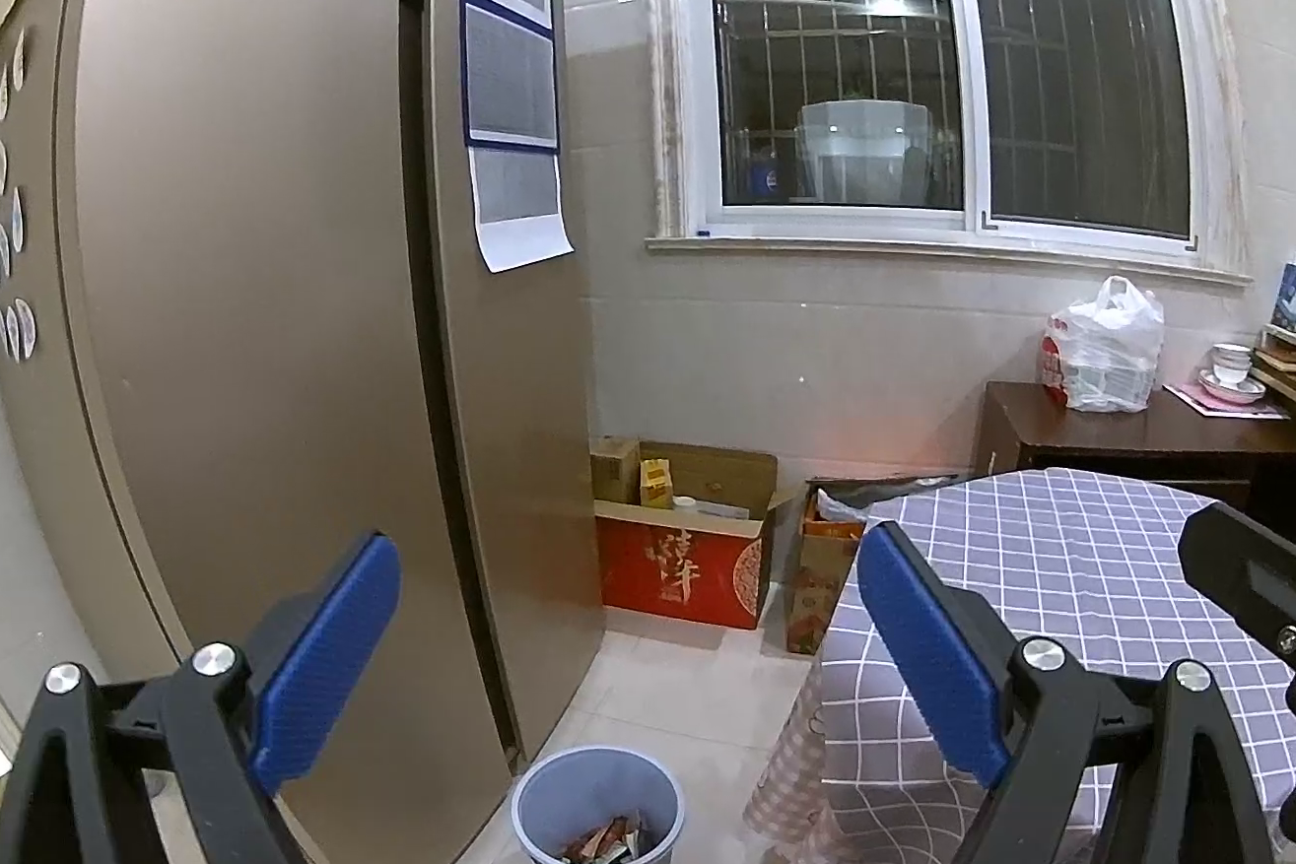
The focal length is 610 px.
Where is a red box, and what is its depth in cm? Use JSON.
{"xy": [694, 566], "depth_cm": 145.6}
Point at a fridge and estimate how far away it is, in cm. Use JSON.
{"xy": [289, 313], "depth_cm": 53.9}
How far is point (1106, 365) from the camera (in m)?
1.00
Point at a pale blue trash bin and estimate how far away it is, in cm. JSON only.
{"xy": [579, 789], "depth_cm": 82.7}
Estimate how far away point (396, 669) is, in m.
0.69
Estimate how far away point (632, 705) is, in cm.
121.7
